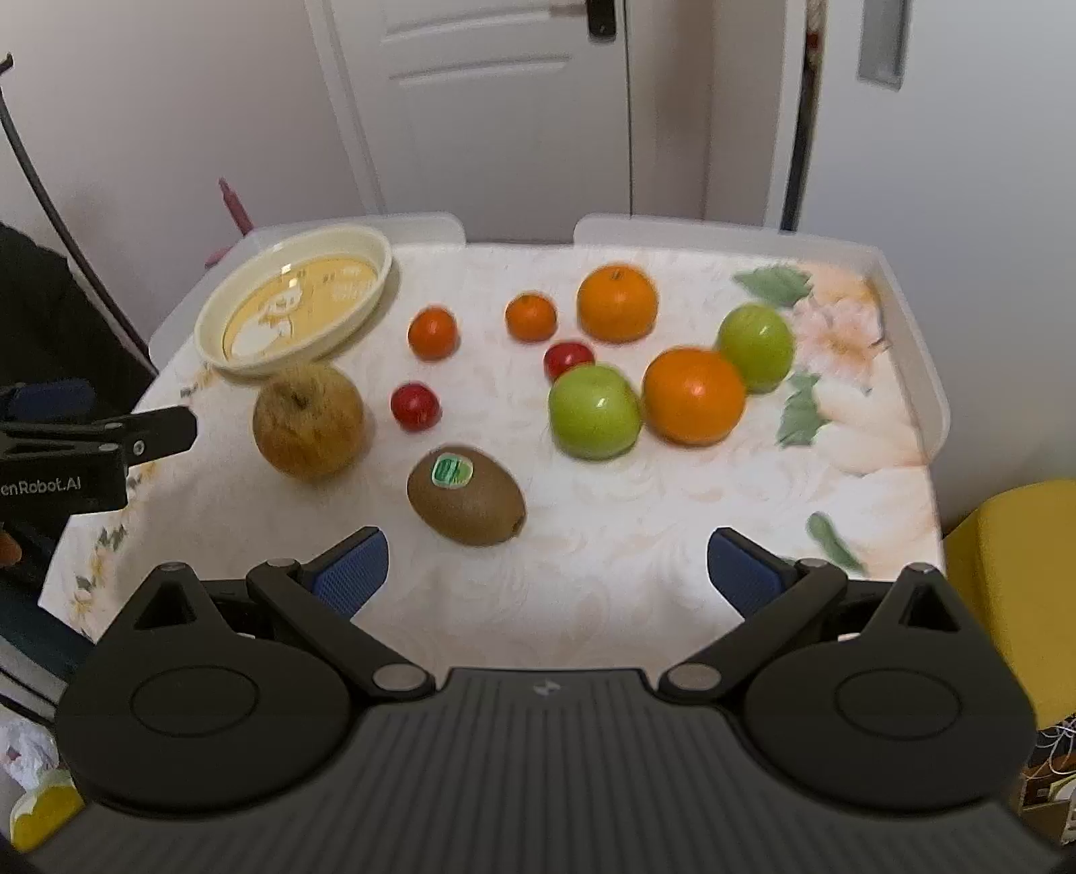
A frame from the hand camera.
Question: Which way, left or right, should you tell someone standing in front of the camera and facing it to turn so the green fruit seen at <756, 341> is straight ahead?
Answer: Left.

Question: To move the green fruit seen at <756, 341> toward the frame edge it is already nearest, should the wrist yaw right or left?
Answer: Left.

